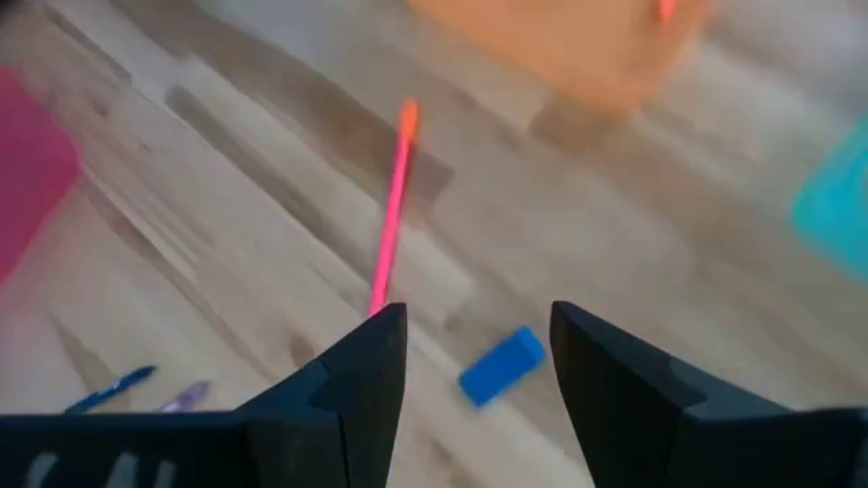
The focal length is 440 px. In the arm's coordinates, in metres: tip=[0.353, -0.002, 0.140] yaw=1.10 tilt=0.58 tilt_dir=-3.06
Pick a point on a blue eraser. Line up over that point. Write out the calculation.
Blue eraser: at (517, 354)
Where the gripper would land: (545, 309)
Offset right in the image ≈ -0.015 m
Offset up in the image ≈ -0.025 m
Image right, in the arm's axes = (cos(yaw), sin(yaw)) = (cos(1.10), sin(1.10)) = (0.454, 0.891)
Image up, in the arm's axes = (-sin(yaw), cos(yaw)) = (-0.891, 0.454)
Move = offset right * image right + offset up * image up = -0.015 * (0.454, 0.891) + (-0.025) * (-0.891, 0.454) = (0.015, -0.025) m
Target = tip + move = (0.353, -0.002) + (0.015, -0.025) = (0.368, -0.027) m
Length of the move = sqrt(0.015^2 + (-0.025)^2) = 0.029 m
Already lined up (within 0.02 m)? 0.029 >= 0.02, so no
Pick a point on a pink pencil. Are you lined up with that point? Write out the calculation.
Pink pencil: at (411, 106)
Where the gripper would land: (545, 309)
Offset right in the image ≈ -0.077 m
Offset up in the image ≈ 0.126 m
Image right, in the arm's axes = (cos(yaw), sin(yaw)) = (cos(1.10), sin(1.10)) = (0.454, 0.891)
Image up, in the arm's axes = (-sin(yaw), cos(yaw)) = (-0.891, 0.454)
Move = offset right * image right + offset up * image up = -0.077 * (0.454, 0.891) + 0.126 * (-0.891, 0.454) = (-0.147, -0.011) m
Target = tip + move = (0.353, -0.002) + (-0.147, -0.011) = (0.206, -0.013) m
Length of the move = sqrt((-0.147)^2 + (-0.011)^2) = 0.147 m
Lined up (within 0.02 m)? 0.147 >= 0.02, so no
